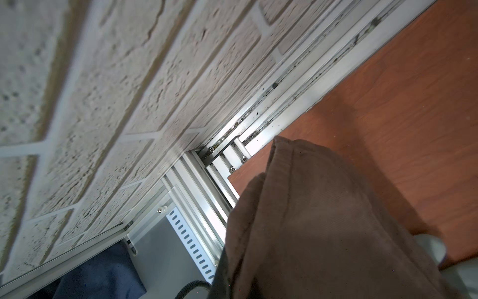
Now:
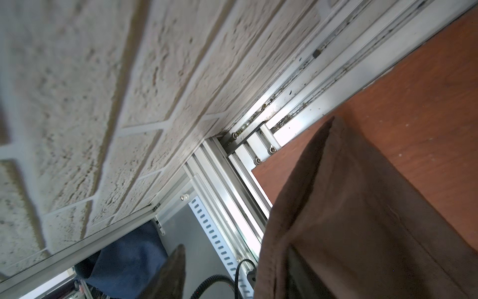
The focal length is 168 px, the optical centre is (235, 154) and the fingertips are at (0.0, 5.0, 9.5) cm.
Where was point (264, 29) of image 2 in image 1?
[237, 67]
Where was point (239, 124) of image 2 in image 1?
[215, 140]
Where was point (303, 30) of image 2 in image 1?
[264, 69]
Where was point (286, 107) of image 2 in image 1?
[254, 124]
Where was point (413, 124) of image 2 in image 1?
[338, 135]
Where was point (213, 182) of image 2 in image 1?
[192, 192]
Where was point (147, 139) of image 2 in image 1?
[140, 147]
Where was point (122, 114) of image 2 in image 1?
[128, 123]
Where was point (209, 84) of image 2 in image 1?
[195, 103]
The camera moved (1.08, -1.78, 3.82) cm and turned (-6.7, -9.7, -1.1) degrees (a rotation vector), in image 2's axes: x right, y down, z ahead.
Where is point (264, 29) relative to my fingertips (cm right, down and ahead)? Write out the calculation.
In image 1: (237, 67)
Lens distortion: small, but non-square pixels can throw off triangulation
Depth: about 12.8 cm
Right of the camera: about 2.2 cm
Down from the camera: about -8.9 cm
Offset = (right, down, depth) - fingertips = (2.2, -8.9, 12.8) - (0.0, 5.0, 9.5) = (2.2, -13.9, 3.3) cm
Between the fingers? no
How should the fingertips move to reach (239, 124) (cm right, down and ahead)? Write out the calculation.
In image 1: (215, 140)
Lens distortion: small
With the camera's turn undone = (215, 140) rotated by (6.7, 9.7, 1.1) degrees = (244, 120)
Disparity in x = 244 - 239 = 5 px, too small to triangulate
Depth: about 27.4 cm
Right of the camera: about 0.7 cm
Down from the camera: about -4.4 cm
Offset = (right, down, depth) - fingertips = (0.7, -4.4, 27.4) - (0.0, 5.0, 9.5) = (0.7, -9.4, 17.9) cm
Between the fingers? no
